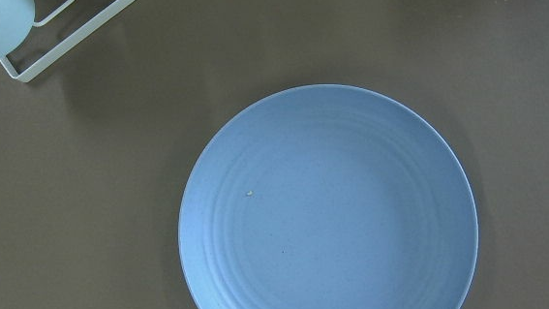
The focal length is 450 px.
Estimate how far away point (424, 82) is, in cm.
37.0
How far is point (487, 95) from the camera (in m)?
0.365
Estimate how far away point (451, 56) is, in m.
0.369
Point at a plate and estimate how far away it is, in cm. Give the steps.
Location: (328, 218)
Edges: (179, 234), (476, 234)
Size in pixels = 476 − 179 = 297 px
Physical size ≈ 22.8 cm
Distance from the camera = focal length × physical size / size in pixels = 450 × 22.8 / 297 = 34.5 cm
